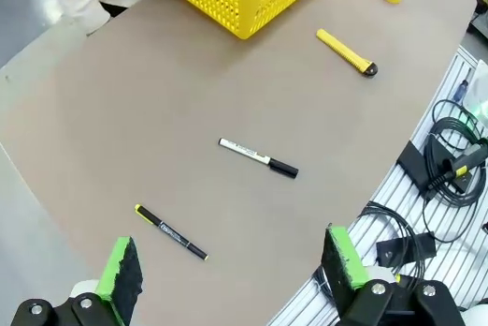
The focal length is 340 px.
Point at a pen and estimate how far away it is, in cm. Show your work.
Location: (140, 210)
Opposite edges: (136, 207), (206, 259)
Size in pixels = √((206 − 136)² + (259 − 207)²) = 87 px
True size ≈ 13.3 cm
Depth = focal length × true size / size in pixels = 340 × 13.3 / 87 = 52.0 cm
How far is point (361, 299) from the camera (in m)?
0.098
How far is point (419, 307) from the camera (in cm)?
9.2
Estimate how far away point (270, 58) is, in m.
0.616
